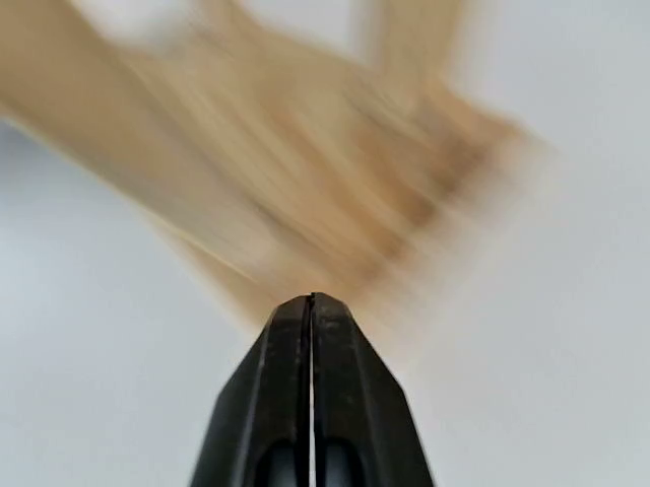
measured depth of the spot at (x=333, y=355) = 66 mm
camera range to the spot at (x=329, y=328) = 73 mm
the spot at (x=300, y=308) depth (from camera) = 81 mm
